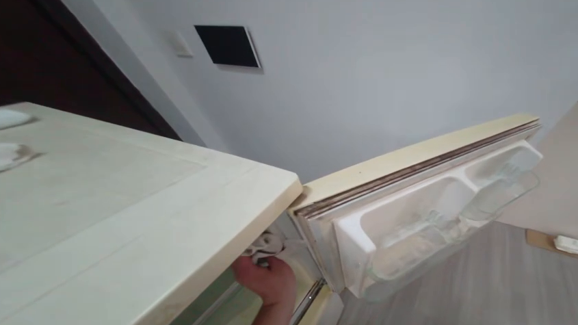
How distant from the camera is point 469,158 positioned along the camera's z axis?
26.6cm

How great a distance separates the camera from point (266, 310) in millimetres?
286

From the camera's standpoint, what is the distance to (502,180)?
0.36 meters

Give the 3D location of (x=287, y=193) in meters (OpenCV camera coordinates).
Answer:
(-0.001, 0.038, 0.206)

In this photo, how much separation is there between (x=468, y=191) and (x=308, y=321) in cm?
64.8

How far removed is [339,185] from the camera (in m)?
0.24

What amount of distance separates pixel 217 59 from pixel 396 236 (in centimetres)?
98.9

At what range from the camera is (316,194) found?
234 millimetres

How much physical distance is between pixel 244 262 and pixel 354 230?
0.18 meters

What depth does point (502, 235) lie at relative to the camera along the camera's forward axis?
1290mm

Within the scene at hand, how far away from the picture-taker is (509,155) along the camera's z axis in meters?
0.34

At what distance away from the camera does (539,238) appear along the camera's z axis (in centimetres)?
116.6

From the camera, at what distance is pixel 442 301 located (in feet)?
3.28

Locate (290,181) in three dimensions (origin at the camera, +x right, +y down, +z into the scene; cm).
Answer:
(0.1, 2.4, 20.9)

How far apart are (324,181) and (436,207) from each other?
10.31 inches

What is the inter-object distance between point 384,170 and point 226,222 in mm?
186

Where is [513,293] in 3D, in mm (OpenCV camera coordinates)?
(1485, 1171, 903)
